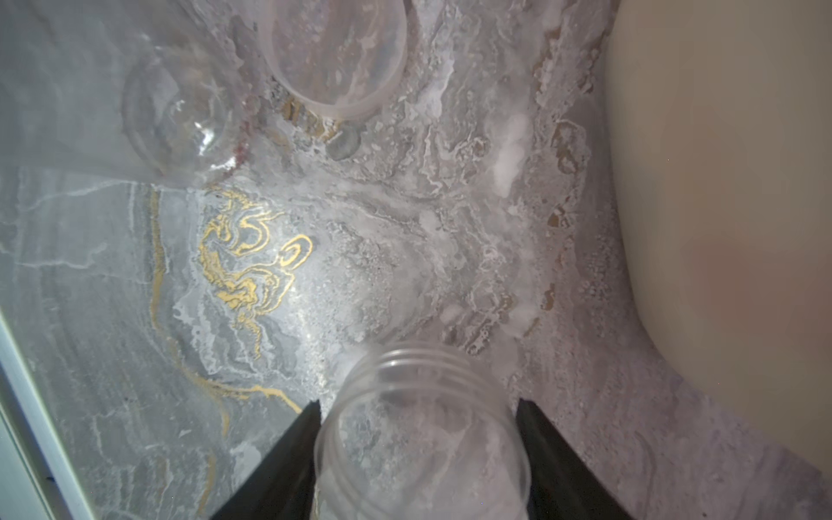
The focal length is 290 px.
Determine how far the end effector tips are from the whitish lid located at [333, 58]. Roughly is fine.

approximately 13 cm

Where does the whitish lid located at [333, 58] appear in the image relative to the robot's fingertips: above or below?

above

